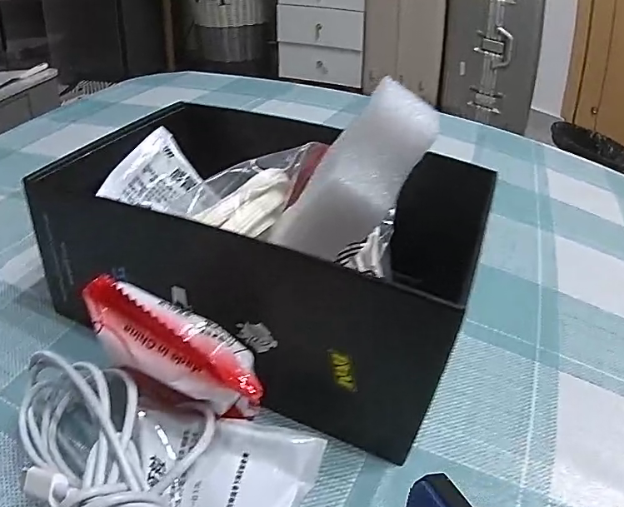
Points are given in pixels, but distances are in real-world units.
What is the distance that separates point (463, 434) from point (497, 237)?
176 millimetres

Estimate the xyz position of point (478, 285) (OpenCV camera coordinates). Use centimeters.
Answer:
(9.6, 1.5, 28.3)

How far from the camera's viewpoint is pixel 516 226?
351mm

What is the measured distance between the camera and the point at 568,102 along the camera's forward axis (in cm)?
208.6

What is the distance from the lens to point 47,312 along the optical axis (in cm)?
22.6

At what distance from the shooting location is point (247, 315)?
17.2 centimetres

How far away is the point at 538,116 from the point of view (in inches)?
84.49

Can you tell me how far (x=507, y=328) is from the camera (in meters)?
0.253

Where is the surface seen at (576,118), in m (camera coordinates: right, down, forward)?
(1.256, -0.659, 2.107)

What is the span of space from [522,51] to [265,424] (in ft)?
5.998

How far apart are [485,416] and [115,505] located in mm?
154

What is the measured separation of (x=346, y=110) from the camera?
0.534m

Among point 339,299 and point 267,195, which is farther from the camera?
point 267,195

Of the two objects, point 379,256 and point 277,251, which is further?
point 379,256

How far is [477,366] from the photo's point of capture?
227 millimetres

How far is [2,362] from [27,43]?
9.589 ft

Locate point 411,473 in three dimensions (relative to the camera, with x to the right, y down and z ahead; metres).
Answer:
(0.039, 0.078, 0.175)

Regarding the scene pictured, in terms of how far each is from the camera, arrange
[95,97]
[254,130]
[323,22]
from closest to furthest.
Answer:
[254,130] < [95,97] < [323,22]

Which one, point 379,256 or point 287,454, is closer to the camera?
point 287,454

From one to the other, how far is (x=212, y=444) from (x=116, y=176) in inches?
5.55

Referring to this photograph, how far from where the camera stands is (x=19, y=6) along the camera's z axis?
2272 mm

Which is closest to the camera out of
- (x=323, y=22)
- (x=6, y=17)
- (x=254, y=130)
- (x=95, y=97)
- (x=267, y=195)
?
(x=267, y=195)

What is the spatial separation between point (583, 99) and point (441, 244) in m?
2.280
